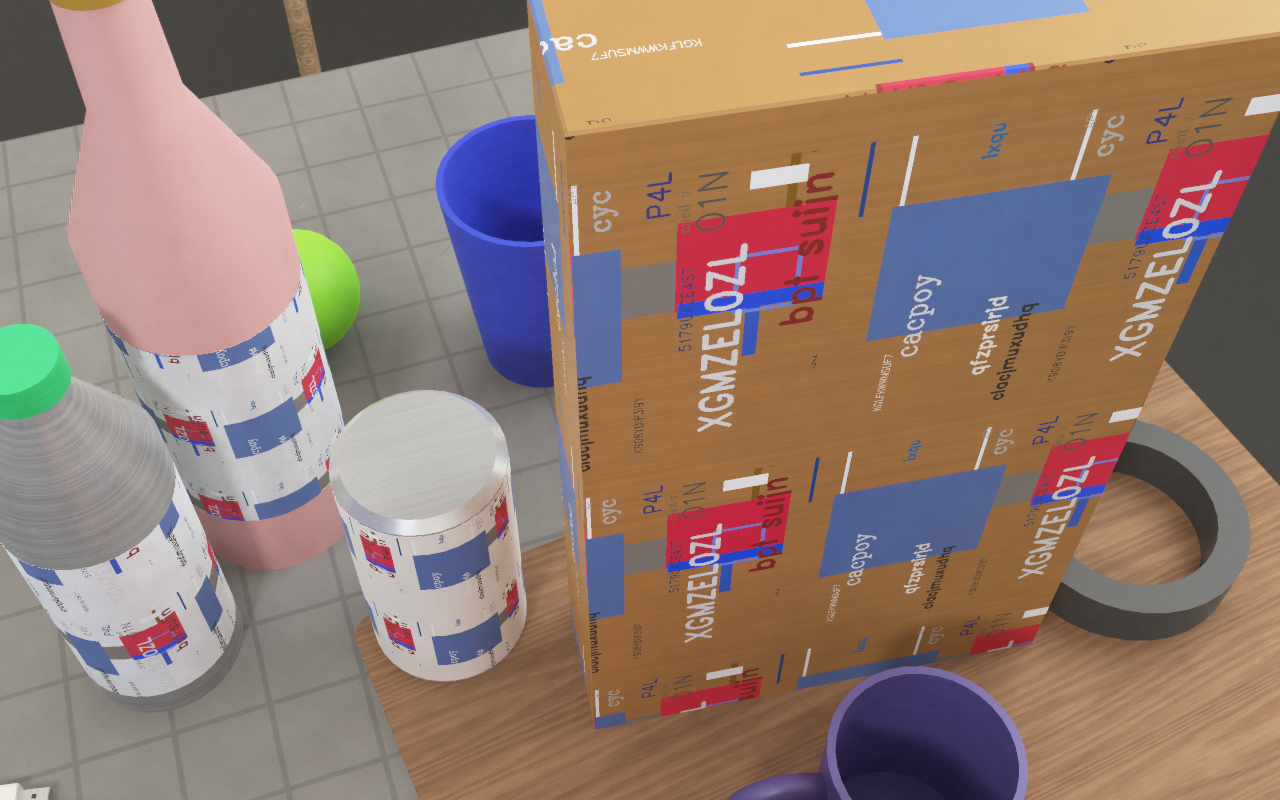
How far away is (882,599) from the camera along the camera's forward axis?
0.545 m

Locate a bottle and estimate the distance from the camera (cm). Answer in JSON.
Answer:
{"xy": [108, 533], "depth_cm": 49.2}

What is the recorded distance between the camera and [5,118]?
1.897 m

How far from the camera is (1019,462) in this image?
0.487m

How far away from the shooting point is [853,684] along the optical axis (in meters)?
0.596

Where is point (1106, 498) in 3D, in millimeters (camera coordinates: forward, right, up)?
(654, 216, -46)

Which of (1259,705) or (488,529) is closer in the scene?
(488,529)

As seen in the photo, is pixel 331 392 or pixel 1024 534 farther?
pixel 331 392

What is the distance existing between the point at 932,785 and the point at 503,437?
0.724 feet

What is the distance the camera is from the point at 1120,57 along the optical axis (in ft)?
1.137

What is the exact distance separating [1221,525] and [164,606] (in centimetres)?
44.3

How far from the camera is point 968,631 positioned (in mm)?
584

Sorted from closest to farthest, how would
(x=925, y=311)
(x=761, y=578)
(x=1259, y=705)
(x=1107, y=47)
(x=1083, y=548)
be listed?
1. (x=1107, y=47)
2. (x=925, y=311)
3. (x=761, y=578)
4. (x=1259, y=705)
5. (x=1083, y=548)

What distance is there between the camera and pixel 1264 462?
155.7 cm

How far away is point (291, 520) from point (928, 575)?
10.63 inches

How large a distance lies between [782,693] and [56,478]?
0.298 m

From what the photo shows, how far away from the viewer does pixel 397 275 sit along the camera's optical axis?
29.24 inches

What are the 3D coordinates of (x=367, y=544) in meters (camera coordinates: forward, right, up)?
(0.516, -0.100, -0.053)
